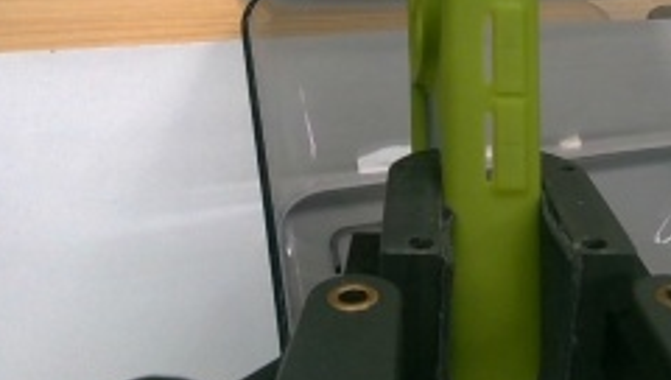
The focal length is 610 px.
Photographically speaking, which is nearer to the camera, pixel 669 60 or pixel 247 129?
pixel 669 60

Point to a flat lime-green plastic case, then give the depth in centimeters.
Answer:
[471, 85], 9.1 centimeters

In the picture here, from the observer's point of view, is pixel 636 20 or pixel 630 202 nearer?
pixel 636 20

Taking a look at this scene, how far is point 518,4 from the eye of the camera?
90 mm

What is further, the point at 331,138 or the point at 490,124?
the point at 331,138

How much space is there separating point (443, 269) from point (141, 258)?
17.0 centimetres

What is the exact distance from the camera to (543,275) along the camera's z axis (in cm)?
8.7

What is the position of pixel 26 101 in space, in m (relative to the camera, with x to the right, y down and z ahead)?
(-0.127, -0.037, 0.270)

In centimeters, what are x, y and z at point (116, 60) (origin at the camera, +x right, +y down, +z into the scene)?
(-9.7, -5.9, 28.6)

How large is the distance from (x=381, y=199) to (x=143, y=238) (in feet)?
0.290

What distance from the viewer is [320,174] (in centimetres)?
24.8

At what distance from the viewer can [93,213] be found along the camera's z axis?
23.8cm

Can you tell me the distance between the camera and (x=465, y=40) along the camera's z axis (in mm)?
91

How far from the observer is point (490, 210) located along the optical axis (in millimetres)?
90

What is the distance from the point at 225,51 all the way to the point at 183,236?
10.1cm

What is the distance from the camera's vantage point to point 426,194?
93 millimetres

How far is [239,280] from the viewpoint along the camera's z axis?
0.725 ft
